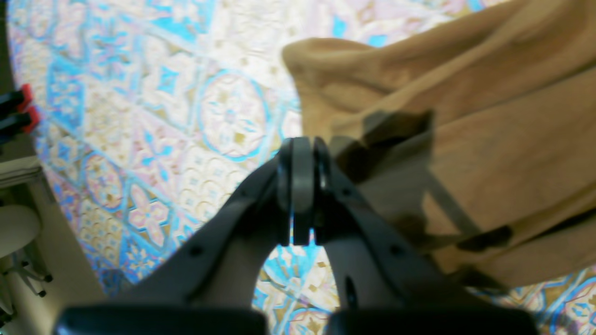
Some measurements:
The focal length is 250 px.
How far are the table at column 186, row 116 and the shirt at column 489, row 139 from each other? Report lengths in centimeters.
27.0 cm

Tell me how far into the scene the shirt at column 489, row 139 sits, measured from the camera. Report lengths in centimeters.
14.3 cm

In terms of distance from the camera, does the table at column 186, row 116 exceed the point at column 16, row 127?
no

ok so the point at column 484, row 65 and the point at column 553, row 307, which one is further away from the camera in this shot
the point at column 553, row 307

